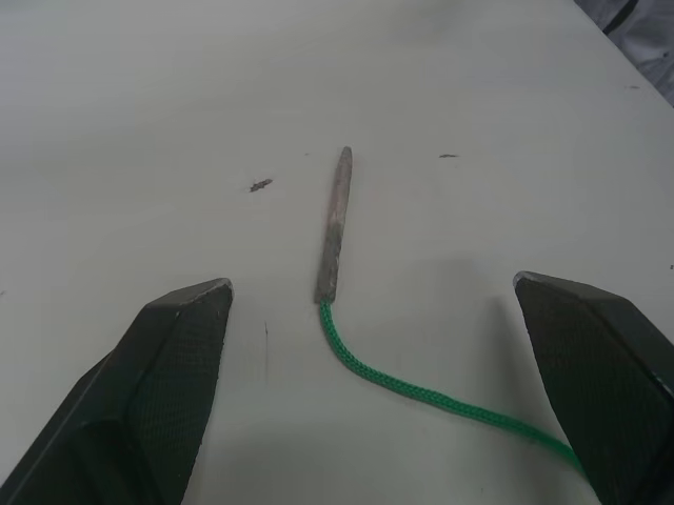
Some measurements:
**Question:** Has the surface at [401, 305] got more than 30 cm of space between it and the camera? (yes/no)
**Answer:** no

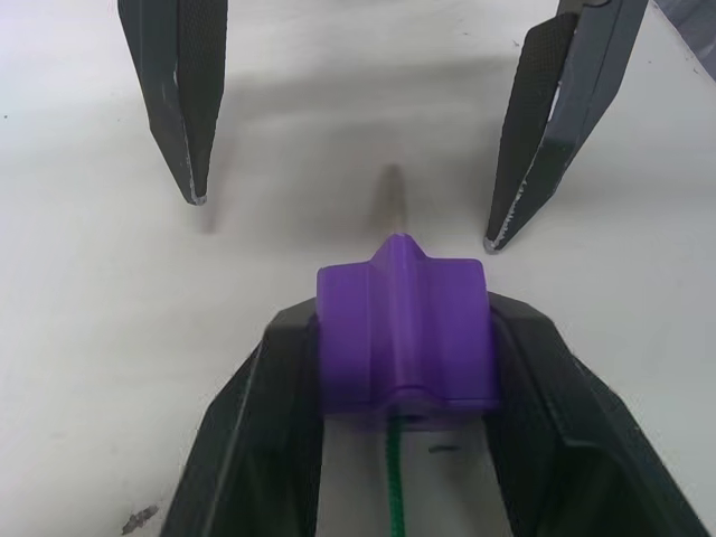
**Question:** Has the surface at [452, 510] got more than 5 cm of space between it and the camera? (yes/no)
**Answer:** yes

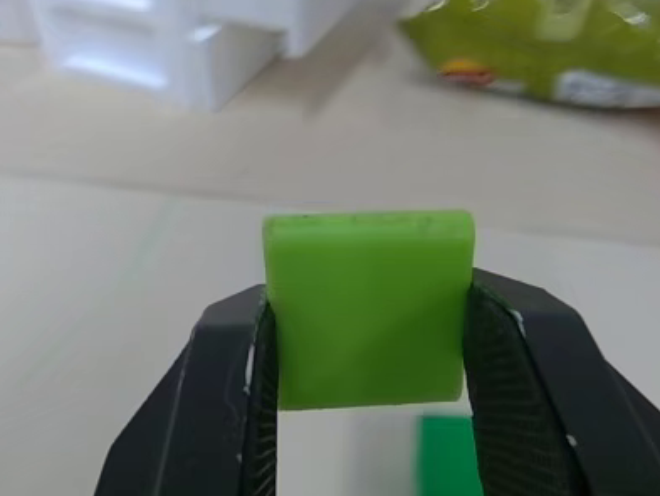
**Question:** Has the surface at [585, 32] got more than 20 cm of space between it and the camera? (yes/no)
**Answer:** yes

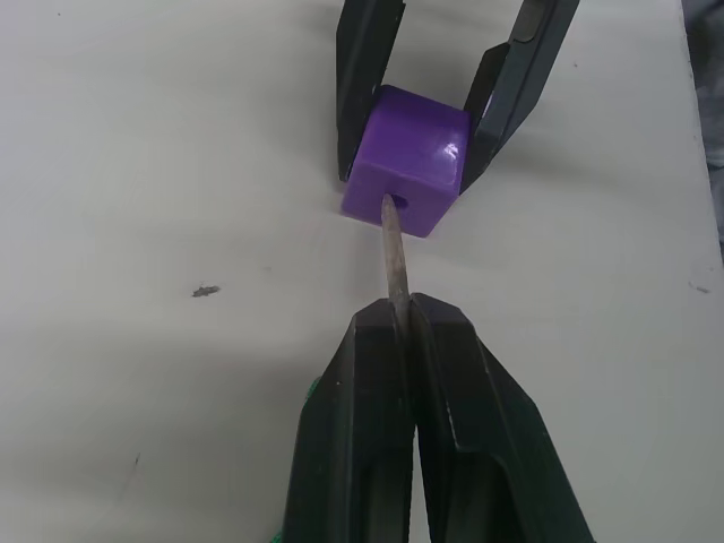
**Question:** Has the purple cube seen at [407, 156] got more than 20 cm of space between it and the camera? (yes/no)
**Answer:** no

